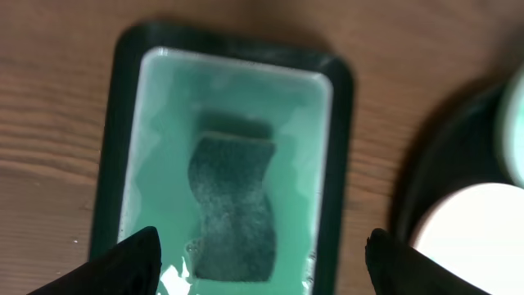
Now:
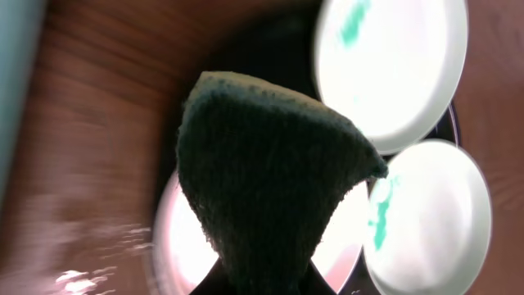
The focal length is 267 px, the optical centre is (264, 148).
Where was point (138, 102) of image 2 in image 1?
[374, 189]
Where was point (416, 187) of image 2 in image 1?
out of view
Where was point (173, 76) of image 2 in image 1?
[393, 168]
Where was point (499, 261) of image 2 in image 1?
out of view
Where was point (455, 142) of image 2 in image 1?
out of view
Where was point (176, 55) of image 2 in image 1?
[394, 152]
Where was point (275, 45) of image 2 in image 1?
[462, 129]
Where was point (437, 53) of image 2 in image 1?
out of view
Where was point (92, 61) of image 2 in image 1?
[348, 168]
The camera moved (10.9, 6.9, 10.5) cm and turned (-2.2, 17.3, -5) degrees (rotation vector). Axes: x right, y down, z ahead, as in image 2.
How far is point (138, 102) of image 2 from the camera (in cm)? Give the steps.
Match in image 1: (374, 189)
Lens distortion: small
Corrected for the turn = (374, 189) rotated by (2.2, -17.3, 5) degrees = (284, 181)
Shift in x = 284 - 138 = 146 px
Pixels from centre = 284 - 264 = 20 px
Depth = (focal length * move right - pixels from centre * move ahead) / shift = (267 * 10.9 - 20 * 10.5) / 146 = (2910.3 - 210) / 146 = 2700.3 / 146 = 18.5 cm
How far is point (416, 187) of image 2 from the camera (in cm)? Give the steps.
Match in image 1: out of view, so can't triangulate
Depth by eye: about 30.1 cm
